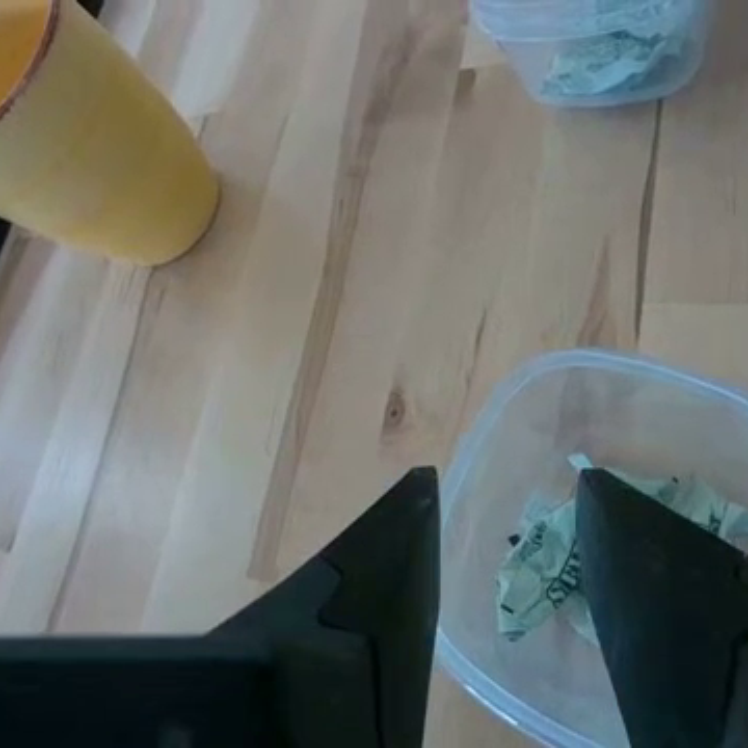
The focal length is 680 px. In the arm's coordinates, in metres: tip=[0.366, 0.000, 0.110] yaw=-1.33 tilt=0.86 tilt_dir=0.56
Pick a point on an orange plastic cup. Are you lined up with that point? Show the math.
Orange plastic cup: at (34, 121)
Going straight down, the gripper lands at: (605, 592)
Gap right in the image ≈ -0.165 m
Gap up in the image ≈ 0.151 m
Image right, in the arm's axes = (cos(yaw), sin(yaw)) = (cos(-1.33), sin(-1.33)) = (0.238, -0.971)
Image up, in the arm's axes = (-sin(yaw), cos(yaw)) = (0.971, 0.238)
Move = gap right * image right + gap up * image up = -0.165 * (0.238, -0.971) + 0.151 * (0.971, 0.238) = (0.107, 0.196) m
Goal = tip + move = (0.366, 0.000) + (0.107, 0.196) = (0.473, 0.196) m
Length of the move = sqrt(0.107^2 + 0.196^2) = 0.223 m
Lined up (within 0.02 m)? 0.223 >= 0.02, so no
